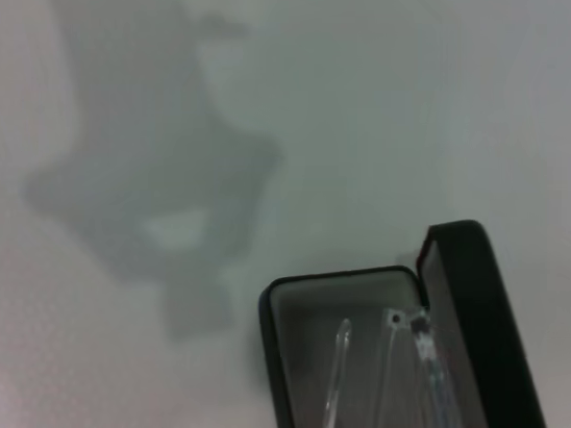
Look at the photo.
The surface at 198,425 — depth? -> 223mm
At what distance from the camera does the surface at 287,364 appear? -> 226mm
Could you estimate how far the surface at 148,398 is from the camera? -> 220mm
